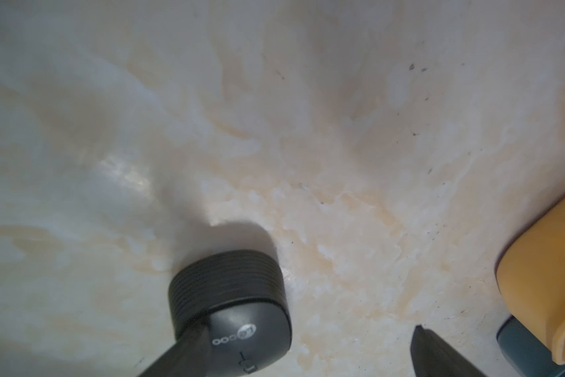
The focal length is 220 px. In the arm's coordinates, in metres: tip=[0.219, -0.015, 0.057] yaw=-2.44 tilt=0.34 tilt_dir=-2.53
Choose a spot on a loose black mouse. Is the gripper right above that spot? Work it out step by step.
Loose black mouse: at (240, 309)
Going straight down, the gripper lands at: (283, 279)
Gap right in the picture ≈ -0.024 m
Gap up in the picture ≈ 0.002 m
Picture right, in the arm's axes = (cos(yaw), sin(yaw)) = (cos(-2.44), sin(-2.44)) = (-0.764, -0.645)
Picture up, in the arm's axes = (-sin(yaw), cos(yaw)) = (0.645, -0.764)
Move = gap right * picture right + gap up * picture up = -0.024 * (-0.764, -0.645) + 0.002 * (0.645, -0.764) = (0.020, 0.014) m
New position = tip + move = (0.219, -0.015) + (0.020, 0.014) = (0.239, -0.001) m
Distance to move = sqrt(0.020^2 + 0.014^2) = 0.024 m
Lined up (within 0.02 m)? 0.024 >= 0.02, so no
